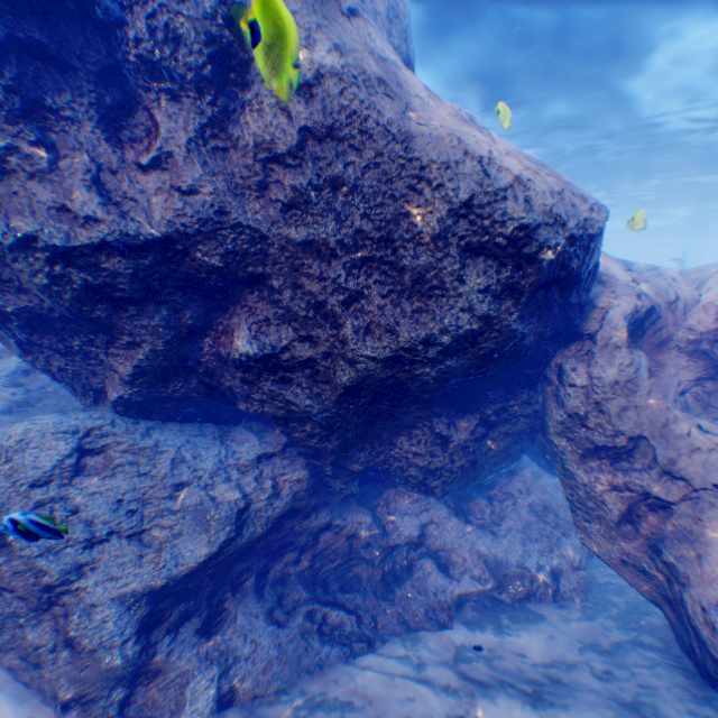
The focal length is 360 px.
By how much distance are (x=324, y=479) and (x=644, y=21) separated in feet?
46.0

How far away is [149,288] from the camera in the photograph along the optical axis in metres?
4.12

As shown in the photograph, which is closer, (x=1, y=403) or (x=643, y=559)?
(x=643, y=559)

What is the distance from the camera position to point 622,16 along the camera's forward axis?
366 inches

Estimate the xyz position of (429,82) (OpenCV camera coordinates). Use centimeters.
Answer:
(254, -1001, 1299)

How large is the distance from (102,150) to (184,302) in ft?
5.74

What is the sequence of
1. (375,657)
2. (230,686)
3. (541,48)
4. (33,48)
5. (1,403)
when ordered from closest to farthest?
(33,48)
(230,686)
(375,657)
(1,403)
(541,48)

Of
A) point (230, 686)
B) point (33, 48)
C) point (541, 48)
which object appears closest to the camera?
point (33, 48)

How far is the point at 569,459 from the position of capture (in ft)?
18.0

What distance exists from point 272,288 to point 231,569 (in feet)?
13.9

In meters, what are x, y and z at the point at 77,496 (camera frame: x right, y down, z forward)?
(-3.53, 1.73, 4.51)

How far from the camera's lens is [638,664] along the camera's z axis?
4.52m

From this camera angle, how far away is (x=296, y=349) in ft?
14.3

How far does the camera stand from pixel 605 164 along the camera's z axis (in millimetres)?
20438

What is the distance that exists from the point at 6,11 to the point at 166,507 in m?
5.46

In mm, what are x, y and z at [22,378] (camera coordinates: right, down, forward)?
(-5824, 340, 6223)

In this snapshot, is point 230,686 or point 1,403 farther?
point 1,403

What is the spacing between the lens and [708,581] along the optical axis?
166 inches

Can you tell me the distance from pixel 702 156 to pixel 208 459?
26608 millimetres

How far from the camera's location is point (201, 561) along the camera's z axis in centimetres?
470

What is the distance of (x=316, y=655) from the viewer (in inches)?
203

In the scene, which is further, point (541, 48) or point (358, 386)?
point (541, 48)

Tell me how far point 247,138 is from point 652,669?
7869 mm
